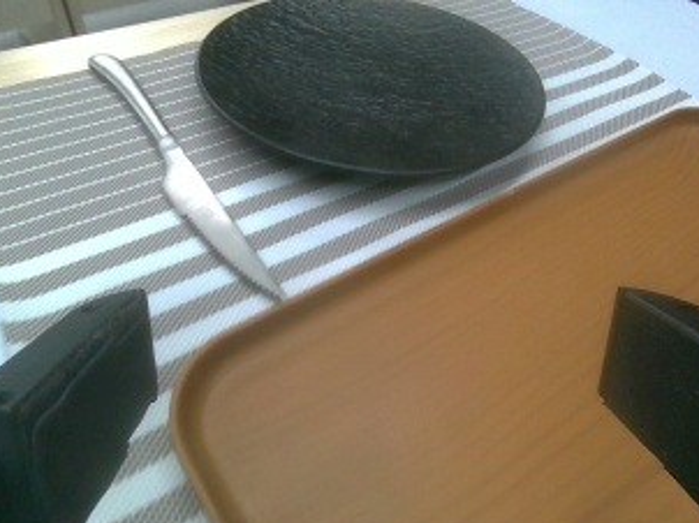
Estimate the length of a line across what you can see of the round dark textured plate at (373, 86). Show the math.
Physical span ≈ 20.1 cm
Edges: (202, 87), (542, 87)
Span in the image = 542 − 202 = 340 px
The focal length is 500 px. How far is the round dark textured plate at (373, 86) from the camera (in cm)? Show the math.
Depth = focal length × physical span / span in the image = 500 × 20.1 / 340 = 29.6 cm
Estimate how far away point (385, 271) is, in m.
0.22
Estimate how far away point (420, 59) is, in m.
0.33
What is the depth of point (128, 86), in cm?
30.0
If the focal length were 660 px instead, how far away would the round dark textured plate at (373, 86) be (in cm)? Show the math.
Depth = focal length × physical span / span in the image = 660 × 20.1 / 340 = 39.0 cm
